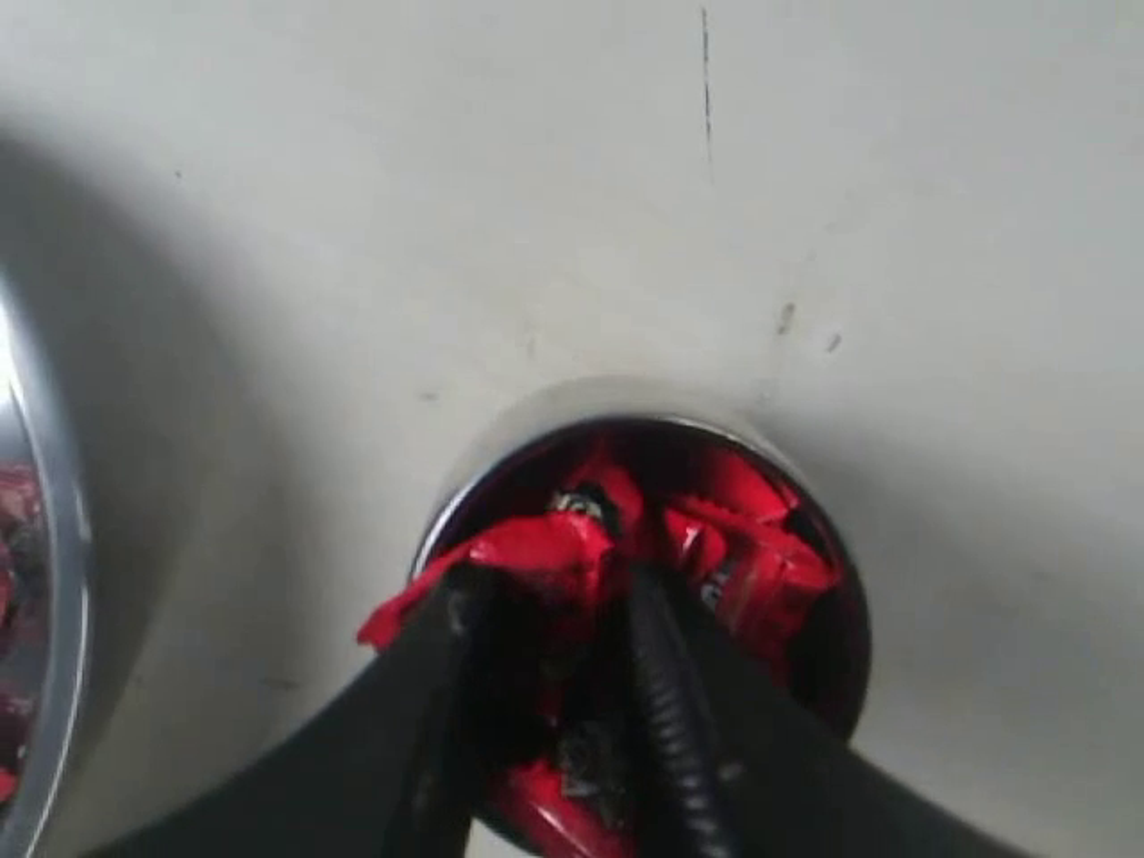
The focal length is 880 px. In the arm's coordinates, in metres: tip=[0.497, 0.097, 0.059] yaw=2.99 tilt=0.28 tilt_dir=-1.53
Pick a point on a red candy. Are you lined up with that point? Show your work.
Red candy: pixel (546, 546)
Where the gripper would land: (564, 626)
Error right in the image ≈ -0.003 m
Error up in the image ≈ 0.011 m
Image right, in the arm's axes = (cos(yaw), sin(yaw)) = (cos(2.99), sin(2.99)) = (-0.989, 0.151)
Image up, in the arm's axes = (-sin(yaw), cos(yaw)) = (-0.151, -0.989)
Move = error right × image right + error up × image up = -0.003 × (-0.989, 0.151) + 0.011 × (-0.151, -0.989) = (0.001, -0.011) m
New position = tip + move = (0.497, 0.097) + (0.001, -0.011) = (0.498, 0.086) m
Distance to move = √(0.001² + (-0.011)²) = 0.011 m
Lined up (within 0.02 m)? 0.011 < 0.02, so yes
